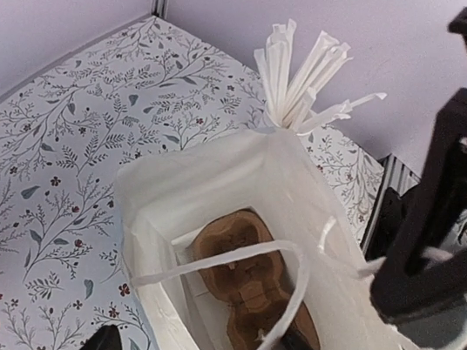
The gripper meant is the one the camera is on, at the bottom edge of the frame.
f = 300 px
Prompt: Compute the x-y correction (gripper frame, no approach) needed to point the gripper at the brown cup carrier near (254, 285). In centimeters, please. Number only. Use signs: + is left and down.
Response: (-7.4, 17.4)

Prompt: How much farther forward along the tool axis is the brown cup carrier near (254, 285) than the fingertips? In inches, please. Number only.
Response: 8.2

